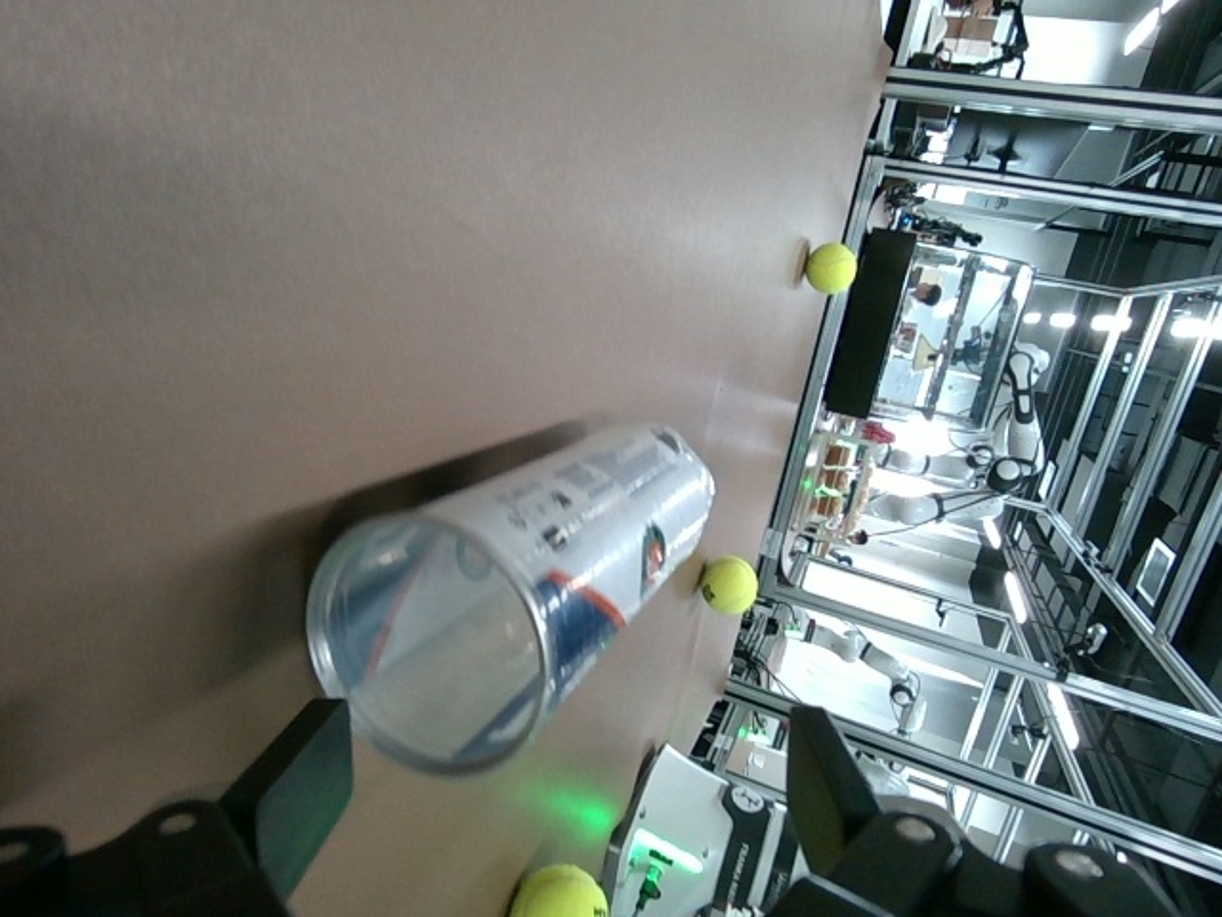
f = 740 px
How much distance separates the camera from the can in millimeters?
220 millimetres
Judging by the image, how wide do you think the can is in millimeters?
71 millimetres
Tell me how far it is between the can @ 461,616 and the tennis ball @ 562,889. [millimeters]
346 millimetres
